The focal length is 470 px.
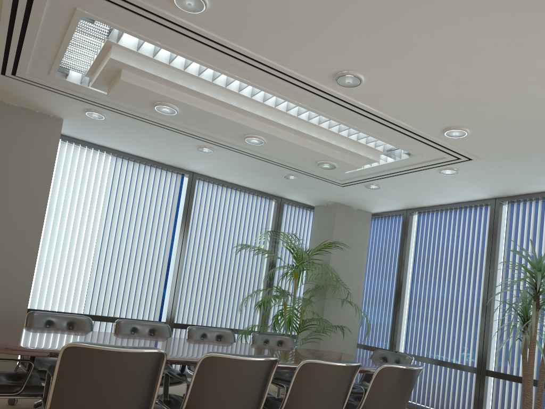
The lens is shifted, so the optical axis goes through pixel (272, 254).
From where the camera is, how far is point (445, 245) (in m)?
6.96

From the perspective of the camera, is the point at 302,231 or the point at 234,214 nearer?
the point at 234,214

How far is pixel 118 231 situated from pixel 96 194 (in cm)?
58

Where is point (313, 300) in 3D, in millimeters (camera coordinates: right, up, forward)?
(678, -760, 7817)

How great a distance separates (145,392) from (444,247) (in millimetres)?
5330

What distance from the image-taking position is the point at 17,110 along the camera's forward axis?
5222 millimetres

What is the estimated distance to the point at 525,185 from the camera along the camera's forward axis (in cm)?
562

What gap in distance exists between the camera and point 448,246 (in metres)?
6.96

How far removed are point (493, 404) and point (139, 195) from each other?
552 cm

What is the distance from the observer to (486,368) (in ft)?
19.6

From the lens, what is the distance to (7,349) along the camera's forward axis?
9.81ft

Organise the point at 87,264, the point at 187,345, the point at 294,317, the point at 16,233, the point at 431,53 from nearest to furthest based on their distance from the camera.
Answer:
the point at 431,53
the point at 187,345
the point at 16,233
the point at 87,264
the point at 294,317

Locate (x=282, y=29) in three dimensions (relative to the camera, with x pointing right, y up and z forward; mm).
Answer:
(69, 1496, 3116)

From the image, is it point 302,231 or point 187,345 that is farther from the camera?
point 302,231

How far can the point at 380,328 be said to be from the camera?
7.81 m

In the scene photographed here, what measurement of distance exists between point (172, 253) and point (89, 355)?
4288 millimetres

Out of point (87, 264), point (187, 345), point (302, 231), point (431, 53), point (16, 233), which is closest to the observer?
point (431, 53)

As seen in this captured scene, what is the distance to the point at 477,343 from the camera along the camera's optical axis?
626 centimetres

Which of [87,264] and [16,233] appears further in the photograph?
[87,264]

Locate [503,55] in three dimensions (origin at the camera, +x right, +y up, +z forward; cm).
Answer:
(151, 131, 307)

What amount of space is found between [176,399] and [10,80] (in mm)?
3483

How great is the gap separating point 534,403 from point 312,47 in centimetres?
480

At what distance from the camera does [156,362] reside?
3.03 metres
